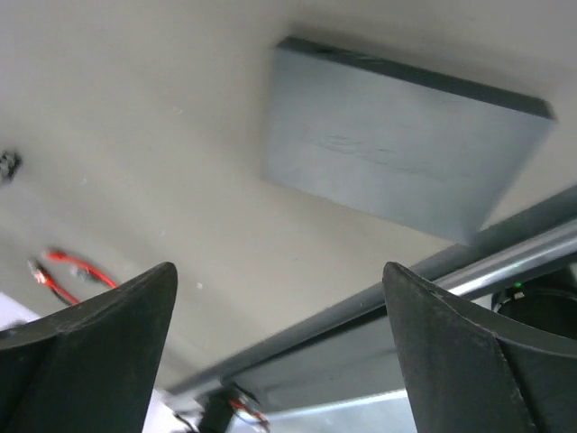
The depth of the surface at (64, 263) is 56.4 centimeters.
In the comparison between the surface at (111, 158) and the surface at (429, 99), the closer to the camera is the surface at (429, 99).
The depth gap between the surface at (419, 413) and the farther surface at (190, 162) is 21.2 centimeters.
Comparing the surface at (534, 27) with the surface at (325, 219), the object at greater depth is the surface at (325, 219).
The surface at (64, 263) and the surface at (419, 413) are 60.7 centimeters apart.
